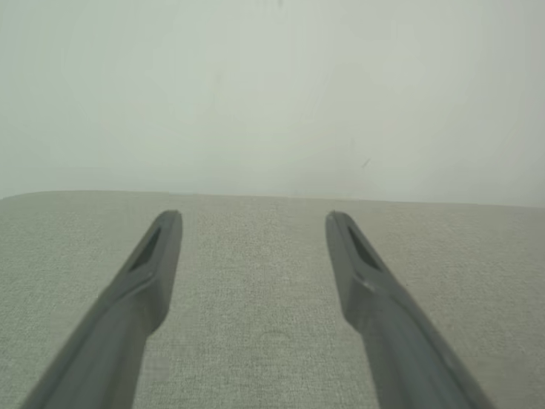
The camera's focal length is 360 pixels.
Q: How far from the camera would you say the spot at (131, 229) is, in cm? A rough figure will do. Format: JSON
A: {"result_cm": 38}
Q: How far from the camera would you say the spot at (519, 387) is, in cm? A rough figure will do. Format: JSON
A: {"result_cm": 24}
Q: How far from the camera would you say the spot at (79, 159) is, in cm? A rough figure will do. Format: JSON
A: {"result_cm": 60}
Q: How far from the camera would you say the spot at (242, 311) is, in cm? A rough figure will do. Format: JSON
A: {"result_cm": 27}
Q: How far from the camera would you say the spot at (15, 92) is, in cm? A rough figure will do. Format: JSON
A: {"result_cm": 55}
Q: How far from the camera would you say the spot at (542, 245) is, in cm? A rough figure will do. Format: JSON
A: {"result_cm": 41}
